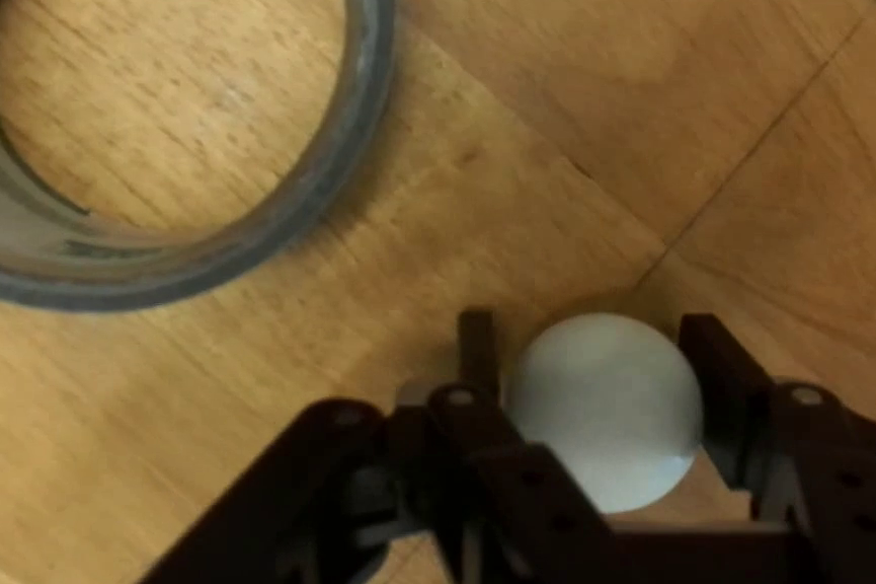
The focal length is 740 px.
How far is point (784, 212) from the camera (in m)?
0.174
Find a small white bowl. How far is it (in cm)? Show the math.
Position in the image: (605, 410)
Opposite edges: (541, 334), (685, 474)
Apparent size = sqrt((685 - 541)^2 + (474 - 334)^2) = 201 px
Real size: about 4.1 cm
Distance from the camera = focal length * real size / apparent size = 740 * 4.1 / 201 = 15.1 cm
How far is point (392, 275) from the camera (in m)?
0.167
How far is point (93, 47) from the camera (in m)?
0.154
